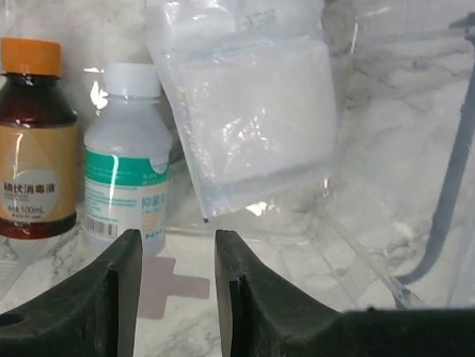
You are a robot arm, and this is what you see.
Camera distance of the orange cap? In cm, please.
around 19.7 centimetres
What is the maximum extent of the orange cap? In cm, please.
around 2.7 centimetres
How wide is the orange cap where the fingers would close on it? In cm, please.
around 1.6 centimetres
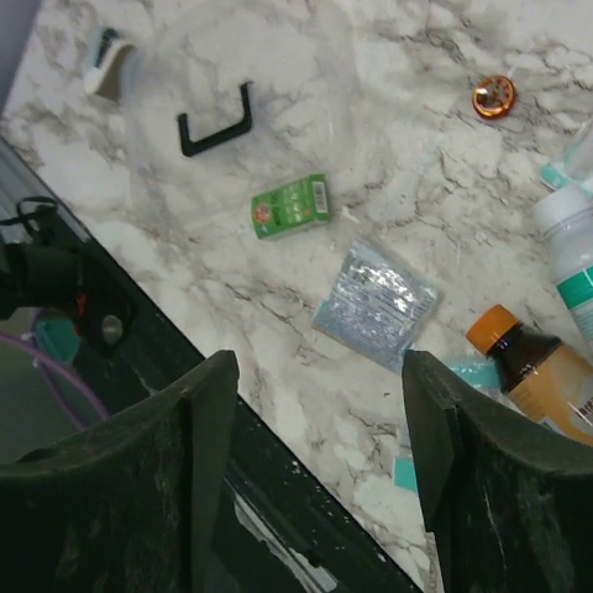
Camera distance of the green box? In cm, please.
around 35.0 centimetres
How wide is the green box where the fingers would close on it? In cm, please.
around 3.4 centimetres
